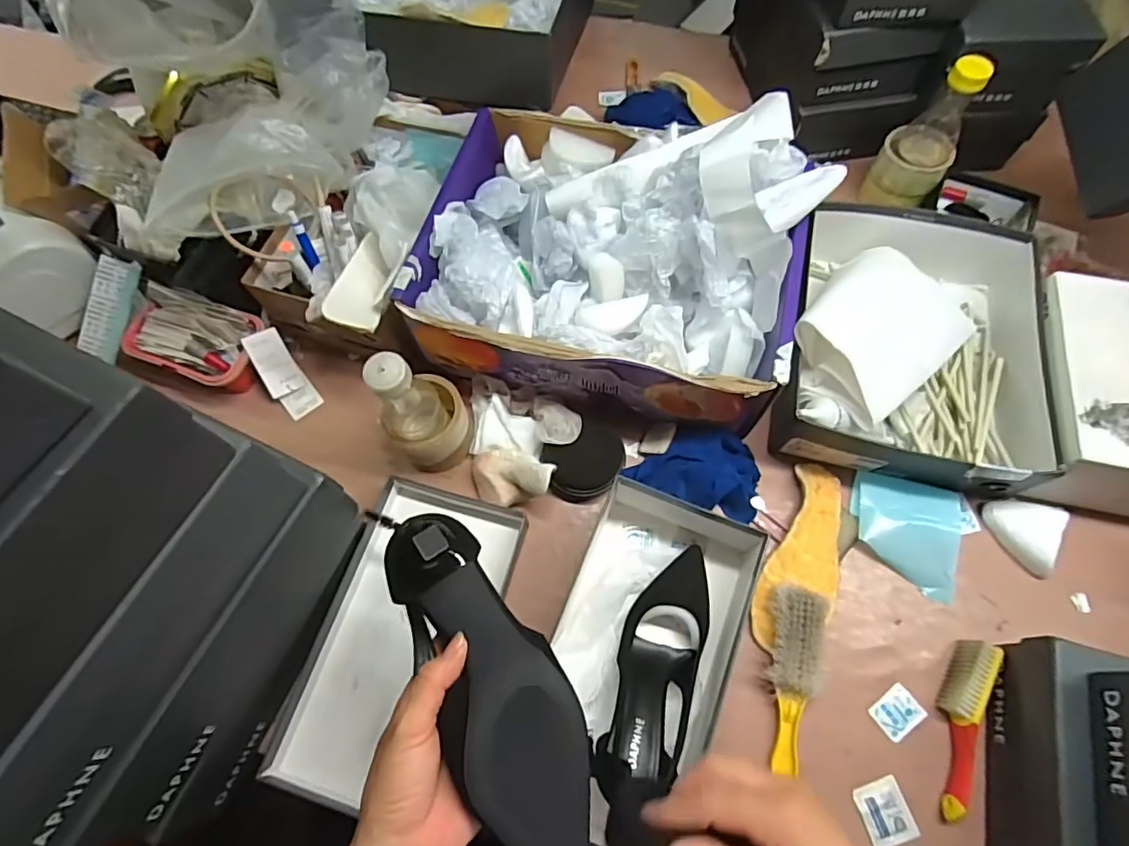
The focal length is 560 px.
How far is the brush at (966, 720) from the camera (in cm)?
52.0
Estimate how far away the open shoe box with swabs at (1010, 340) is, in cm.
63.8
